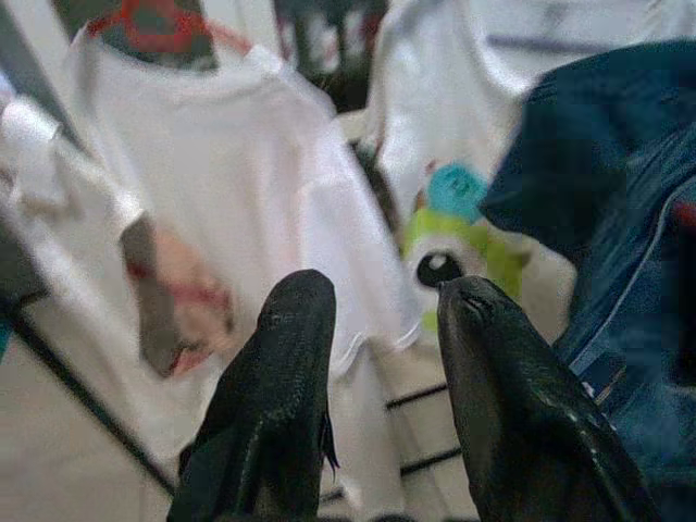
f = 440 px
Q1. depth check: point (417, 462) vs point (492, 373), which is farther
A: point (417, 462) B: point (492, 373)
A1. A

Q2. depth check: point (593, 106) vs point (296, 425), which is farther
A: point (593, 106) B: point (296, 425)
A2. A

Q3. depth check: point (443, 75) vs point (605, 128), which is farther
A: point (443, 75) B: point (605, 128)
A3. A

Q4. Find the distance between point (492, 373) and point (417, 462).
A: 89 cm B: 30 cm C: 18 cm D: 52 cm
A4. A

Q5. Give me the range from the camera to point (365, 294).
A: 41 cm B: 8 cm C: 14 cm D: 24 cm
A5. A

Q6. how far away is point (443, 75) from point (593, 106)
A: 26 cm B: 53 cm
A6. A

